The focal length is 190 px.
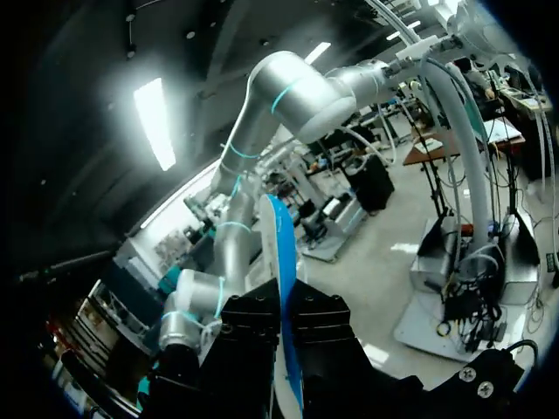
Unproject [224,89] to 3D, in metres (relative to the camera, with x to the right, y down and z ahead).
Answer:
(-1.131, -2.346, 2.745)

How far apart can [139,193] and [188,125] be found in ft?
8.732

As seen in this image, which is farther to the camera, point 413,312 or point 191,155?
point 191,155

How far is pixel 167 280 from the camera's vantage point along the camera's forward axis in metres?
1.537

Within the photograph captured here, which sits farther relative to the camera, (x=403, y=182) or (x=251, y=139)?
(x=403, y=182)

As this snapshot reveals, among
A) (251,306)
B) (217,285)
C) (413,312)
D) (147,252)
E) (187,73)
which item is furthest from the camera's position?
(147,252)

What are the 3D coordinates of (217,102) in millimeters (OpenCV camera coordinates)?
(-1348, -2244, 3026)

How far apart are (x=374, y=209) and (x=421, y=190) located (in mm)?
628

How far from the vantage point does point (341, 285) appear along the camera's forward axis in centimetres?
144.2

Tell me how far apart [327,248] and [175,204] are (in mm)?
4522

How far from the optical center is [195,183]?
15.654ft

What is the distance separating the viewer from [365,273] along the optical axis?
1.367 m

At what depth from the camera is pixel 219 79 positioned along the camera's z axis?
2238 mm

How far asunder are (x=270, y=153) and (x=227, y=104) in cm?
264.3

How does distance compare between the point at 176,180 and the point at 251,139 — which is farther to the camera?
the point at 176,180

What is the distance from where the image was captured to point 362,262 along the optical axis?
59.17 inches

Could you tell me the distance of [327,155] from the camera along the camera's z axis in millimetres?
2056

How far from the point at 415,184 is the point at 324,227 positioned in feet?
4.261

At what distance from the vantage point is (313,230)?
7.565 ft

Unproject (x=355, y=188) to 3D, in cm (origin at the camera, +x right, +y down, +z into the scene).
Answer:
(79.7, -30.4, 199.6)

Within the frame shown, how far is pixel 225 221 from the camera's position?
449mm

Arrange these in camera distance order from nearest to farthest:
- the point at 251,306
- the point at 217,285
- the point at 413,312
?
the point at 251,306 < the point at 217,285 < the point at 413,312

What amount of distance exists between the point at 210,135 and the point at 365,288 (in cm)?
490.6
